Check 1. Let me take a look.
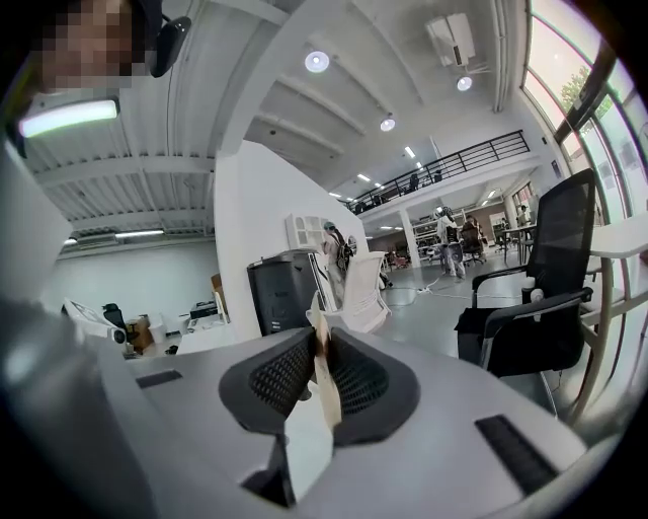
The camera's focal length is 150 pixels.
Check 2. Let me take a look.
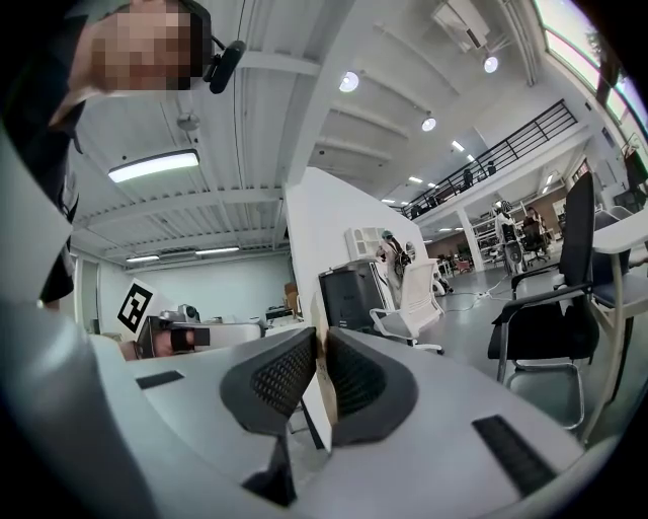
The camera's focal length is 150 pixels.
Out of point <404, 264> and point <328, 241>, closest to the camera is point <404, 264>.
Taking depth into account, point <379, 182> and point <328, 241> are 5.69 meters apart.
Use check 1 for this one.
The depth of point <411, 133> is 4.52 meters.
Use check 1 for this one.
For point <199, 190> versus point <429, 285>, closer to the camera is point <199, 190>.
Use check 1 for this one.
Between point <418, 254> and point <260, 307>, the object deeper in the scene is point <418, 254>.
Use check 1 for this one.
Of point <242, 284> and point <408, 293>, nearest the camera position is point <242, 284>.
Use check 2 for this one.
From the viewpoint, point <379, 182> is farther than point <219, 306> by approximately 2.83 meters.
